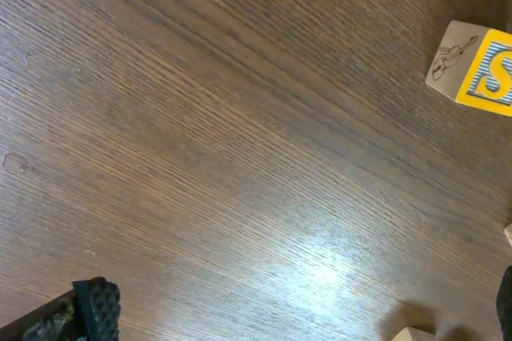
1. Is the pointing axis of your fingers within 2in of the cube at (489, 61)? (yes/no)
No
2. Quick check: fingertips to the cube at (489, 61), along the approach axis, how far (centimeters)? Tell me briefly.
The approach-axis offset between the TCP and the cube at (489, 61) is 7.7cm.
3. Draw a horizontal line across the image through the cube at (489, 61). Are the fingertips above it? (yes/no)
No.
